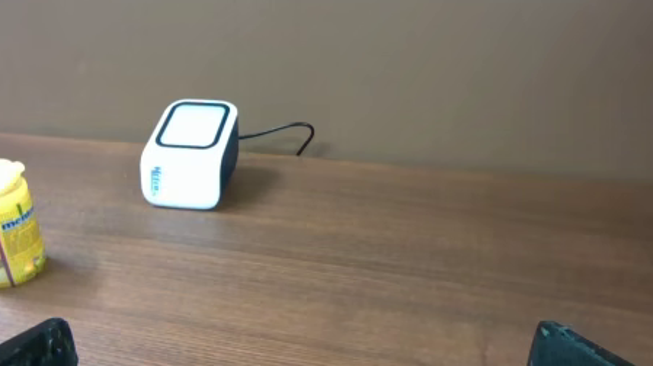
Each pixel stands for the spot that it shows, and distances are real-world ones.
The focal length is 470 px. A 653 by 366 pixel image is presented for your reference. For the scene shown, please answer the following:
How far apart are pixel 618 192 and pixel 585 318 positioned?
26.9 centimetres

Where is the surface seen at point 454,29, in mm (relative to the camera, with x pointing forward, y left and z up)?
(565, -152, 183)

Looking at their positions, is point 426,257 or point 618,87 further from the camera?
point 618,87

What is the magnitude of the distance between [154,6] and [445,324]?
1.707 feet

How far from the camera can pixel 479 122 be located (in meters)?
0.613

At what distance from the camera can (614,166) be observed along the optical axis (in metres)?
0.613

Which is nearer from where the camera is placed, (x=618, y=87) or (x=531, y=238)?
(x=531, y=238)

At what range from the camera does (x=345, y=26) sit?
0.581 metres

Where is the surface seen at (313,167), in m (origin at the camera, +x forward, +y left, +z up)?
(0.624, 0.018, 0.021)

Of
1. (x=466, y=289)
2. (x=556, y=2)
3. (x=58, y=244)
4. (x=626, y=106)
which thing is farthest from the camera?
(x=626, y=106)

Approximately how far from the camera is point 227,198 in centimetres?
54.3

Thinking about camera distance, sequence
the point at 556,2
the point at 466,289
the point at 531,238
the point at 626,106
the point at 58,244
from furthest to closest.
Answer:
1. the point at 626,106
2. the point at 556,2
3. the point at 531,238
4. the point at 58,244
5. the point at 466,289

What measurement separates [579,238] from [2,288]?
1.775 ft

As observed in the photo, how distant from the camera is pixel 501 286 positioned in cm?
41.7

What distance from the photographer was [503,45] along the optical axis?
566mm

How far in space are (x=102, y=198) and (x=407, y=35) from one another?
0.411 meters

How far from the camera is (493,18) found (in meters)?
0.553

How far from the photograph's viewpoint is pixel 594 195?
1.890 feet

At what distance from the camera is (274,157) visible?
2.131ft

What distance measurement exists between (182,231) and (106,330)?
0.142 metres

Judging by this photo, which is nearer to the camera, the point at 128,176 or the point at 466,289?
the point at 466,289

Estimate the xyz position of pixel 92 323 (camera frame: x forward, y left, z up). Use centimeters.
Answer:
(35.6, 18.1, -10.8)

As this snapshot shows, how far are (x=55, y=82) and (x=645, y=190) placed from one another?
0.808 metres
